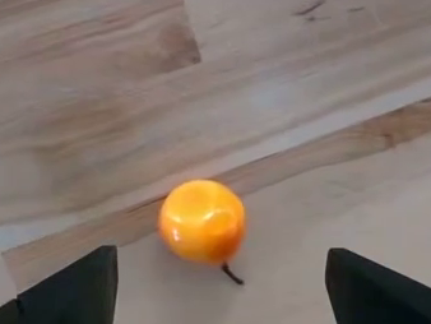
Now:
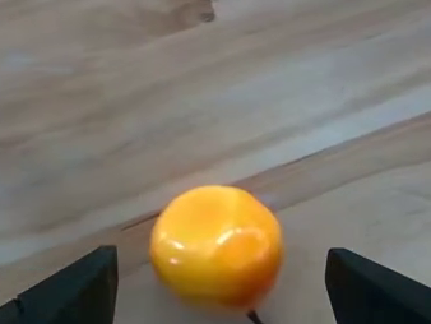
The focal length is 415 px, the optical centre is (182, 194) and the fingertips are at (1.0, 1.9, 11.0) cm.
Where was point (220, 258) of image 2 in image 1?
[206, 228]
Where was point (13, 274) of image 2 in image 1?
[56, 241]
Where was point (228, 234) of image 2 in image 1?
[211, 213]
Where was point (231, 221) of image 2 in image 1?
[213, 204]
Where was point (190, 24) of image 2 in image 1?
[183, 65]
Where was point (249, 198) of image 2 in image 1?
[224, 189]
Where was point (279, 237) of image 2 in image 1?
[243, 214]
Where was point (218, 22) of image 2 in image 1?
[203, 63]
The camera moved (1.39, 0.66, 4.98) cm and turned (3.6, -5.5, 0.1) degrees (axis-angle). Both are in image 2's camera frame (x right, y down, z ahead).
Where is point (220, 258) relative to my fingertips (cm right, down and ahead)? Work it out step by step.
Same point in image 1: (206, 228)
Lens distortion: small
Without the rotation = (206, 228) rotated by (-3.6, 5.5, -0.1) degrees = (247, 255)
Parallax in x = 247 - 220 = 27 px
Pixels from centre = 247 - 182 = 65 px
Depth = (focal length * move right - pixels from centre * move ahead) / parallax = (415 * 1.39 - 65 * 4.98) / 27 = (576.85 - 323.7) / 27 = 253.15 / 27 = 9.4 cm
Right of the camera = (x - centre x) * depth / focal length = (220 - 182) * 9.4 / 415 = 0.9 cm
Down from the camera = (y - centre y) * depth / focal length = (258 - 194) * 9.4 / 415 = 1.4 cm
Offset = (right, down, depth) - fingertips = (0.9, 1.4, 9.4) - (1.0, 1.9, 11.0) = (-0.1, -0.5, -1.6) cm
If I closed now, would that point be between the fingertips? yes
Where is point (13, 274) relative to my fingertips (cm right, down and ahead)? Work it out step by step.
Same point in image 1: (56, 241)
Lens distortion: small
Without the rotation = (56, 241) rotated by (-3.6, 5.5, -0.1) degrees = (98, 266)
Parallax in x = 98 - 13 = 85 px
Pixels from centre = 98 - 182 = -84 px
Depth = (focal length * move right - pixels from centre * move ahead) / parallax = (415 * 1.39 - (-84) * 4.98) / 85 = (576.85 - (-418.32)) / 85 = 995.17 / 85 = 11.7 cm
Right of the camera = (x - centre x) * depth / focal length = (13 - 182) * 11.7 / 415 = -4.8 cm
Down from the camera = (y - centre y) * depth / focal length = (274 - 194) * 11.7 / 415 = 2.3 cm
Offset = (right, down, depth) - fingertips = (-4.8, 2.3, 11.7) - (1.0, 1.9, 11.0) = (-5.8, 0.4, 0.7) cm
If I closed now, would that point be between the fingertips? no
